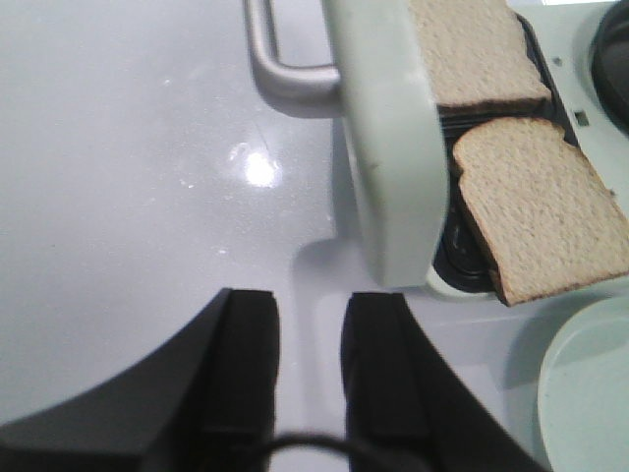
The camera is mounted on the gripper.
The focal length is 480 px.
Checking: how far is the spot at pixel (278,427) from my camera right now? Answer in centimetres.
Approximately 36 cm

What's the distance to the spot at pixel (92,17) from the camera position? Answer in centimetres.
Approximately 51 cm

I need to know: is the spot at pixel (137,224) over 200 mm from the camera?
Yes

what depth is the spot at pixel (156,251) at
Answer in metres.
Approximately 0.41 m

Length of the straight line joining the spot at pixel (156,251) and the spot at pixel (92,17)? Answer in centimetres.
Approximately 28 cm

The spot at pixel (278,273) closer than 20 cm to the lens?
No

